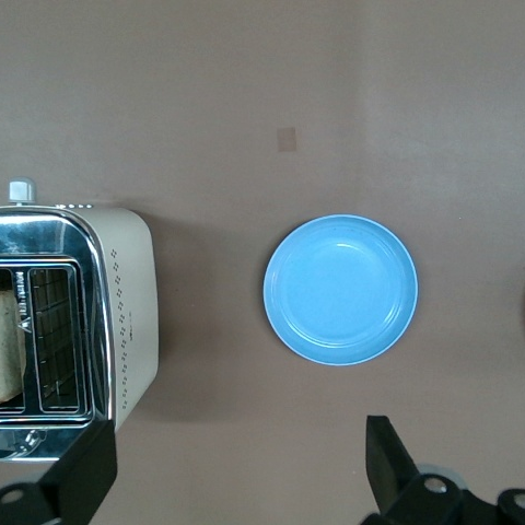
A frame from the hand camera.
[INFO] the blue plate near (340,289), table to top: 1.9 cm.
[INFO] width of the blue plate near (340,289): 19.7 cm.
